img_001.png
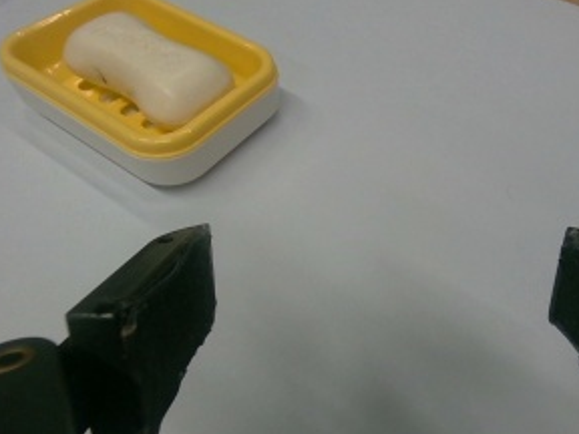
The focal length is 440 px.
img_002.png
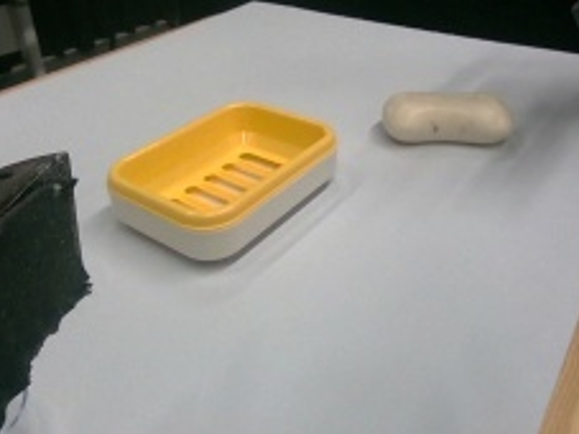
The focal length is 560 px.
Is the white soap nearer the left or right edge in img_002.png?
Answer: Right
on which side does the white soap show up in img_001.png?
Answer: Left
